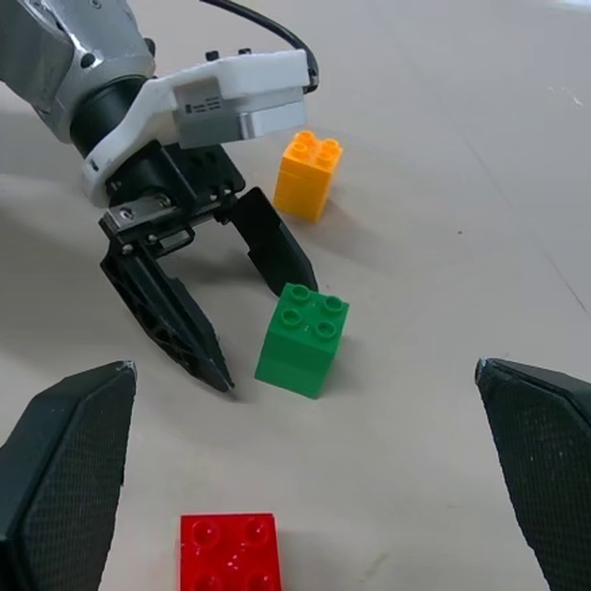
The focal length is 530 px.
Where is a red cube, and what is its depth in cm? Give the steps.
Position in the image: (230, 575)
Edge pixels: (178, 577), (282, 577)
Apparent size = 282 − 178 = 104 px
Physical size ≈ 2.7 cm
Distance = focal length × physical size / apparent size = 530 × 2.7 / 104 = 13.8 cm
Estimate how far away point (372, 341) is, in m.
0.249
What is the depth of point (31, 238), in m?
0.256
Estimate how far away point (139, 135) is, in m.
0.199
